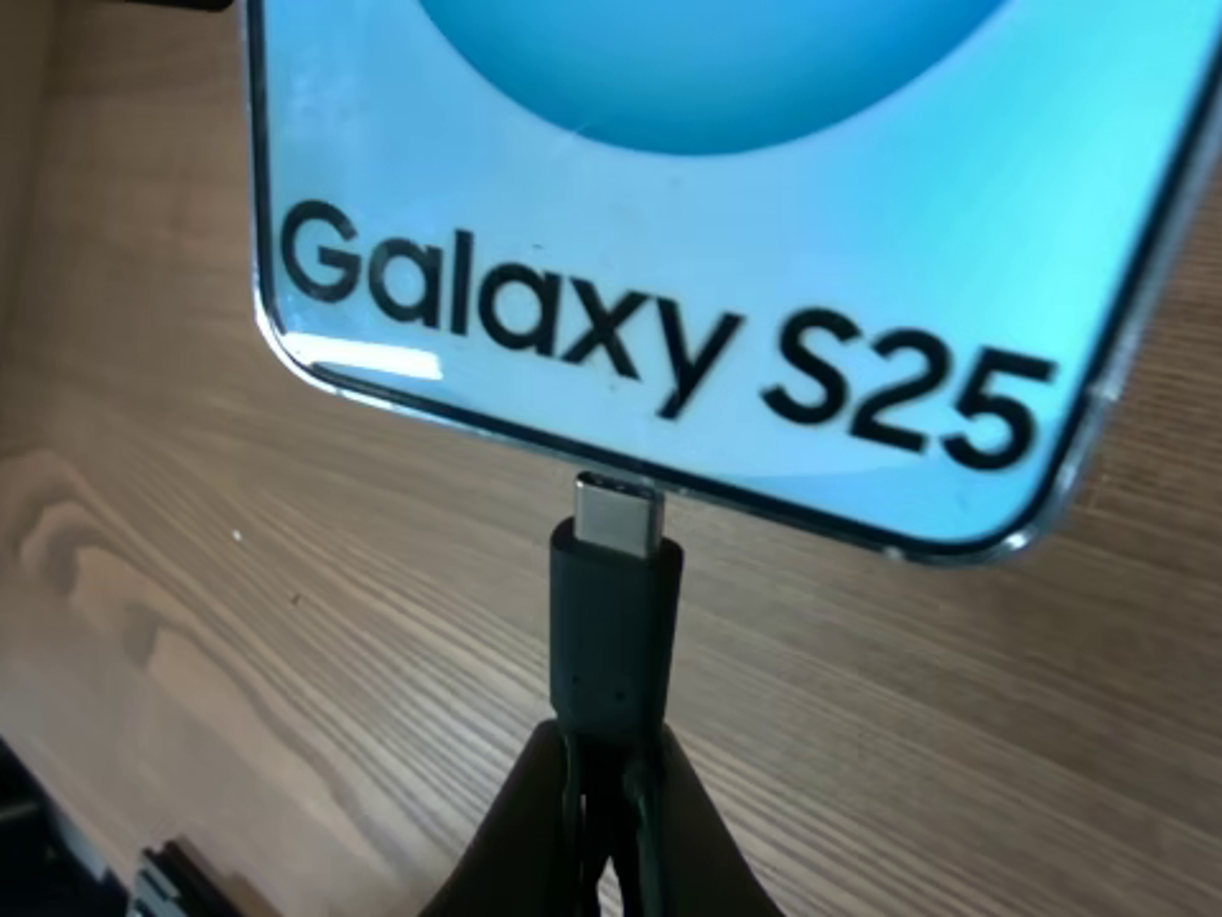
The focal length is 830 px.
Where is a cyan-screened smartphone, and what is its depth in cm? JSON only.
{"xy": [734, 245], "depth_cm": 5.7}
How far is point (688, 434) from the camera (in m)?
0.06
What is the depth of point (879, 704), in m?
0.27
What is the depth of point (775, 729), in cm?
29.1
